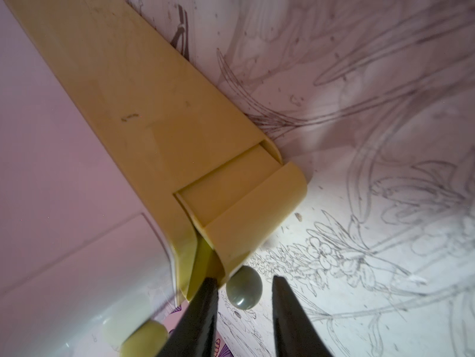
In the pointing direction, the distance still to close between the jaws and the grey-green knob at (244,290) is 3.0 centimetres.
